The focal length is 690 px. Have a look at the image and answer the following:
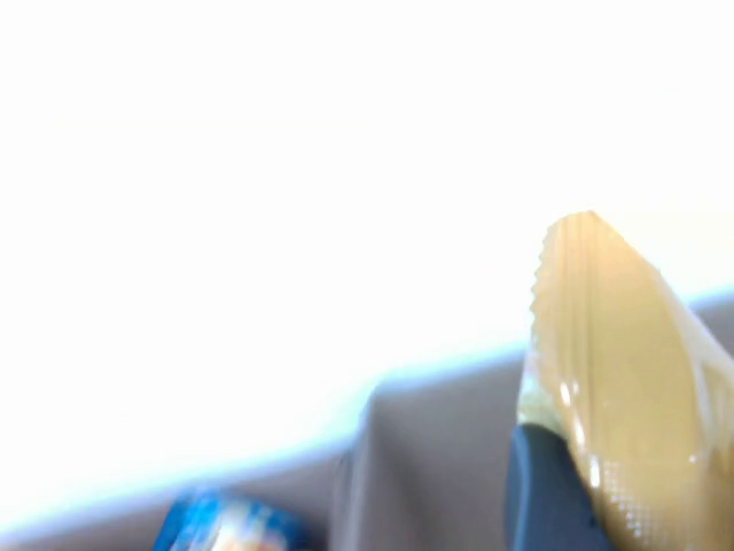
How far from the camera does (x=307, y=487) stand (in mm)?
386

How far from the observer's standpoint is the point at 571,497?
0.092 meters

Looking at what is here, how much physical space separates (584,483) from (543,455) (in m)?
0.010

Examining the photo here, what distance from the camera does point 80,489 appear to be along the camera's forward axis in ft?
1.418

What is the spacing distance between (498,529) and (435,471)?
0.047 meters

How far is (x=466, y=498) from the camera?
1.207 feet

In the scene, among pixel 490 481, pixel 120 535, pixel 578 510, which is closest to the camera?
pixel 578 510

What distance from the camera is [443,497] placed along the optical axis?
0.369m

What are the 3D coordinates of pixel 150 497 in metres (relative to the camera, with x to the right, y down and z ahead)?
(-0.128, 0.124, 0.420)

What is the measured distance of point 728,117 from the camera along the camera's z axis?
0.362 m

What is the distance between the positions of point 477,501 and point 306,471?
0.094m

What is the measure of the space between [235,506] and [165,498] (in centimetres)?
6.0

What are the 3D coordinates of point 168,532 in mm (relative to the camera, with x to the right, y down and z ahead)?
(-112, 137, 399)

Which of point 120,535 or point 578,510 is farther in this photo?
point 120,535

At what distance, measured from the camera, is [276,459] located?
15.63 inches

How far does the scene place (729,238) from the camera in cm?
40.1
